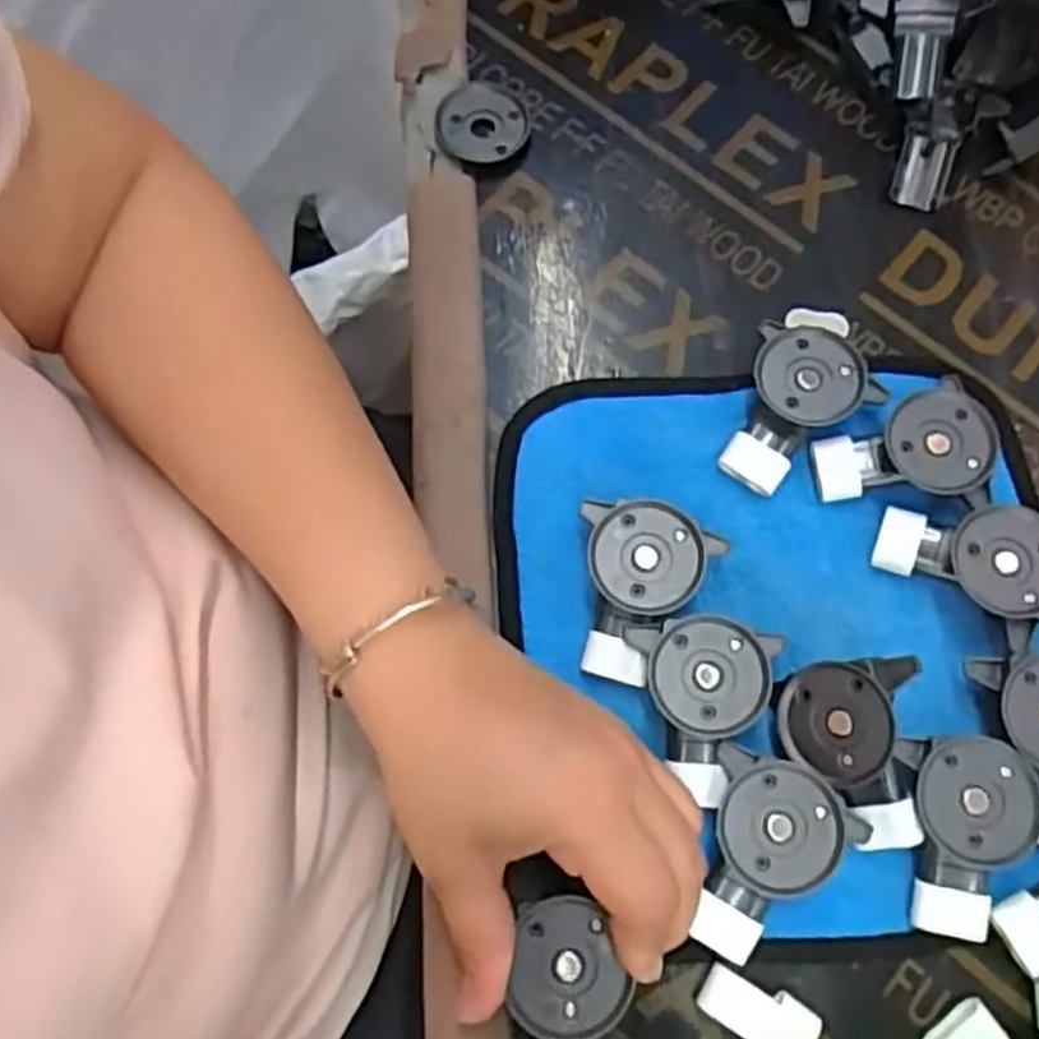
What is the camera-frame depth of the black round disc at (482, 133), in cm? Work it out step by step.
Edges: (434, 128), (530, 128)
Real size across the view ≈ 4.4 cm
Size in the image = 530 − 434 = 96 px
Focal length ≈ 930 px
Depth = focal length × real size / size in the image = 930 × 4.4 / 96 = 42.6 cm
